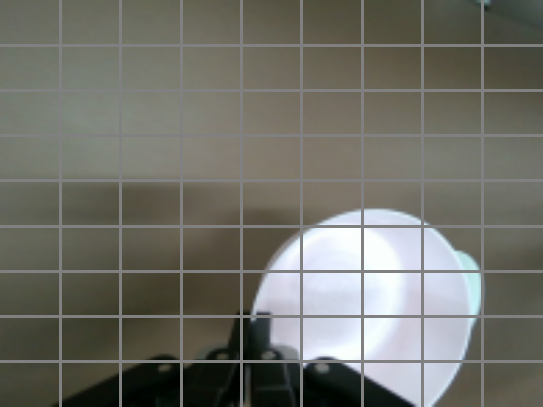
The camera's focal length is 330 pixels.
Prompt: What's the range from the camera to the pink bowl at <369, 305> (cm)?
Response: 20.0

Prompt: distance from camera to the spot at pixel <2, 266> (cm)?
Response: 23.0

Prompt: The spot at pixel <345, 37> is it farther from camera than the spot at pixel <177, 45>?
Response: Yes

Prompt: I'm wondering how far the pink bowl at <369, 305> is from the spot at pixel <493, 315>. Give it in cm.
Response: 36.5

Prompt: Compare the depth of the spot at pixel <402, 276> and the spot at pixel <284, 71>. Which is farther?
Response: spot at pixel <284, 71>

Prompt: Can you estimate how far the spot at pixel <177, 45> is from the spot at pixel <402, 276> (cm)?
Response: 22.9

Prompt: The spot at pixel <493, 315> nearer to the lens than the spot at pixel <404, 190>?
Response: No

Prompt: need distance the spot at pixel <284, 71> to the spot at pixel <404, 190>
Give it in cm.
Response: 18.1

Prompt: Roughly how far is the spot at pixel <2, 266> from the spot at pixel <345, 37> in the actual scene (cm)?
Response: 33.3

